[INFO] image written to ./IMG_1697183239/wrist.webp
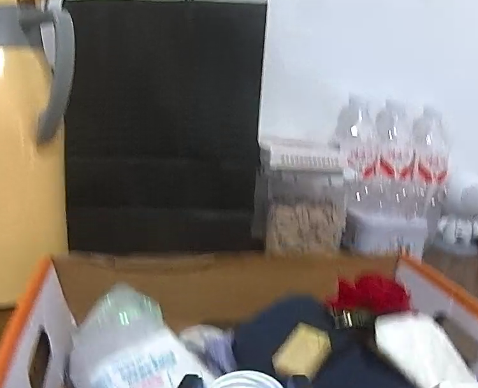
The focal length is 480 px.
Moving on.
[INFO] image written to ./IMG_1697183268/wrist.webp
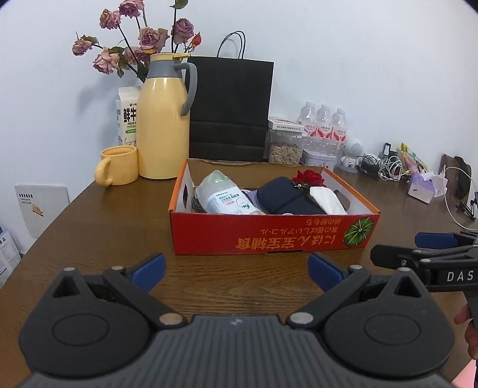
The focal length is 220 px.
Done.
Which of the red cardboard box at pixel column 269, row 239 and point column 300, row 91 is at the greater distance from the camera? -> point column 300, row 91
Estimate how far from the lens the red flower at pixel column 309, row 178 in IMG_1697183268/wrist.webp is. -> ~373mm
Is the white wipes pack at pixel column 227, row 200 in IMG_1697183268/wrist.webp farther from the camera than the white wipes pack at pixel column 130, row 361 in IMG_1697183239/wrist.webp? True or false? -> true
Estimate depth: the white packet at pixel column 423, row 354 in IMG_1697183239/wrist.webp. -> ~260mm
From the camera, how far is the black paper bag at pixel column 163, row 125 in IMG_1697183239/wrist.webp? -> ~563mm
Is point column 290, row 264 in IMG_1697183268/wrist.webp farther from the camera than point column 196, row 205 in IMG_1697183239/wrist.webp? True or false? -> false
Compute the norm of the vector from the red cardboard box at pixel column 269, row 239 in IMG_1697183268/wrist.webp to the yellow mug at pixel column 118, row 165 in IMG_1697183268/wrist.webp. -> ~385mm
